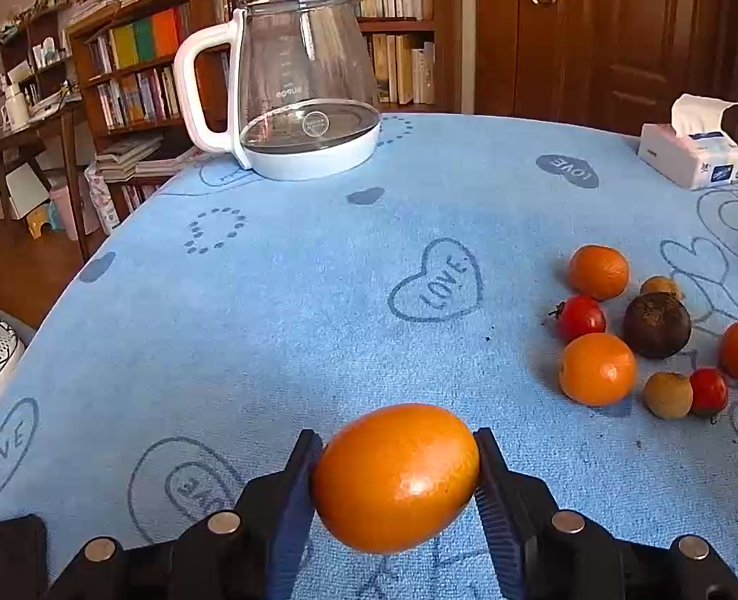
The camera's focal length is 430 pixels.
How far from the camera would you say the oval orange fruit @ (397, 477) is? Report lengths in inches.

From the viewpoint of this photo, the oval orange fruit @ (397, 477) is 3.5 inches away.

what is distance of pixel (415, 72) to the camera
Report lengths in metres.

Pixel (415, 72) sits 1.092 metres from the camera.

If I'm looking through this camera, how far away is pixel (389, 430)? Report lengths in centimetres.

The z-distance from the camera to pixel (389, 430) is 9.8 centimetres.

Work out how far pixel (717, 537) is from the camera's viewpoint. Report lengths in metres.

Pixel (717, 537) is at a depth of 0.128 metres.

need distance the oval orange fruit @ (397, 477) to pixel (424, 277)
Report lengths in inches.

Taking depth into account, the oval orange fruit @ (397, 477) and pixel (424, 277) are 7.8 inches apart.

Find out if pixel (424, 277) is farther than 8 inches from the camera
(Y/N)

Y

